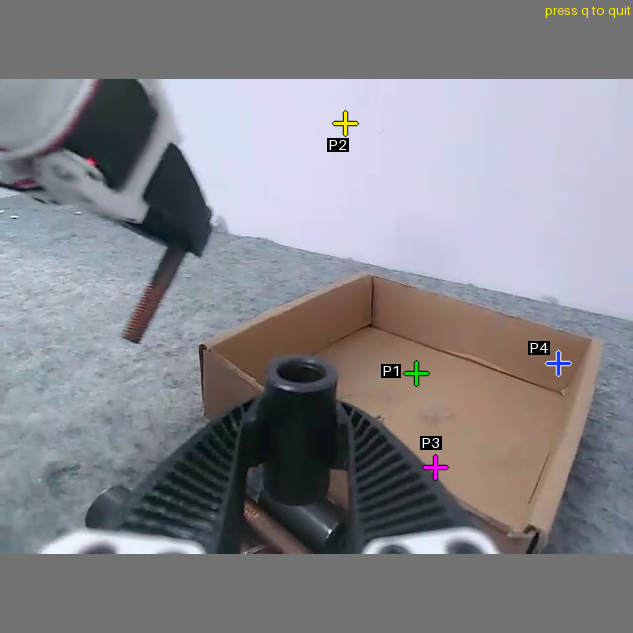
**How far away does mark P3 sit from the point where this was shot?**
20.9 centimeters.

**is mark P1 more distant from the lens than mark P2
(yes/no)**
No.

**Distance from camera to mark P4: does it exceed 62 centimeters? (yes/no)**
No.

